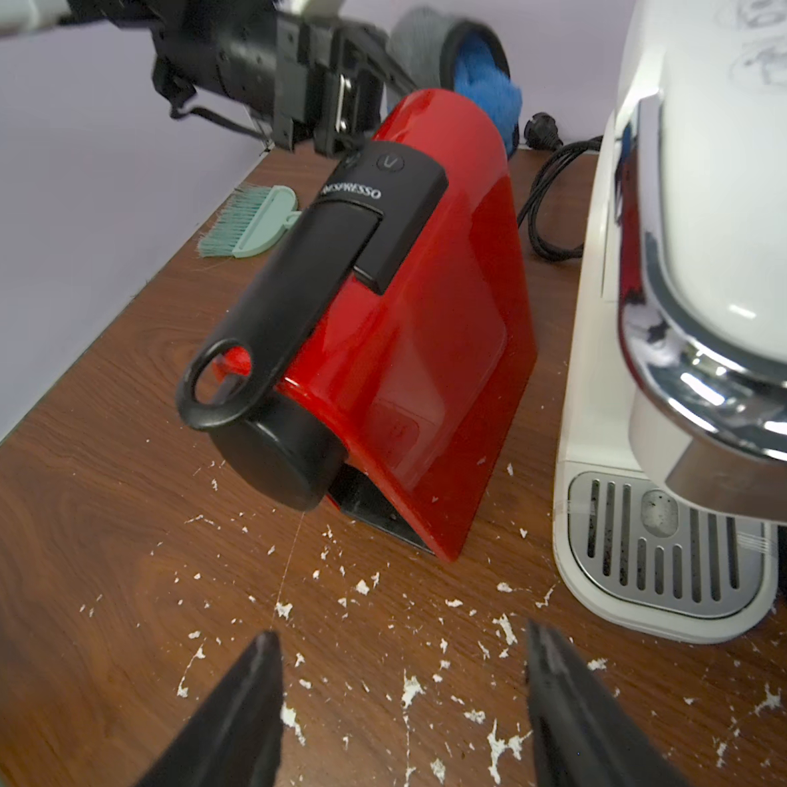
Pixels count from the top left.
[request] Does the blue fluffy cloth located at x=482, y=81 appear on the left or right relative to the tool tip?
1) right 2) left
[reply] 1)
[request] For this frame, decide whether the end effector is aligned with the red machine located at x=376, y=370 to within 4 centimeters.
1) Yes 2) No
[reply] 1)
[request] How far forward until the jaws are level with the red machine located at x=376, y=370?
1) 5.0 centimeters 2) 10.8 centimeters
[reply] 2)
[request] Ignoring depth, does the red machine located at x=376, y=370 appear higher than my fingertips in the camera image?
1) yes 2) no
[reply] 1)
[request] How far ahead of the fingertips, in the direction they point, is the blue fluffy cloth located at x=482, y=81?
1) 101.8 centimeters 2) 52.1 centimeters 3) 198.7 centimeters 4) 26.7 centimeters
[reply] 4)
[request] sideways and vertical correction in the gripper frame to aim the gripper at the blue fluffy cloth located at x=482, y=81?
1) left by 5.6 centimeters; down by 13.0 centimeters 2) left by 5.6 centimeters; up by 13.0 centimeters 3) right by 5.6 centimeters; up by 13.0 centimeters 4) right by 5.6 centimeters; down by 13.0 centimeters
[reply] 3)
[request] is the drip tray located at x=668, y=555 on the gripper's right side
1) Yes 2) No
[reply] 1)
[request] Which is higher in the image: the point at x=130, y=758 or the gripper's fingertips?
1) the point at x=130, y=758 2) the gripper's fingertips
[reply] 2)
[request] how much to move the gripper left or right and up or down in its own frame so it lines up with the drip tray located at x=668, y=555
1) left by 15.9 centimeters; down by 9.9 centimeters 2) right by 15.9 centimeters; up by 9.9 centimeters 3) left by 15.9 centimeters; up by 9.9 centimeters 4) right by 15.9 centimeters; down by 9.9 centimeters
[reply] 4)
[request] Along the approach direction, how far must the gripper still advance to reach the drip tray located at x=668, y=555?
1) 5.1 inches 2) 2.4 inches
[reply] 1)
